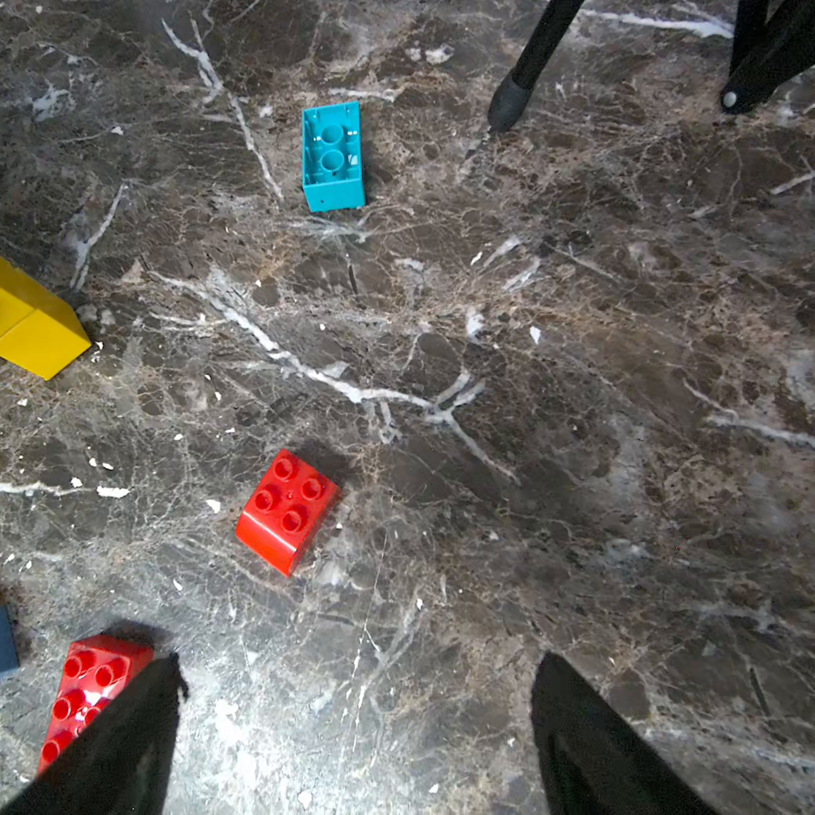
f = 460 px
Q1. Estimate the red lego brick at 293,499's real width, not how big it looks in the image.
A1. 0.033 m

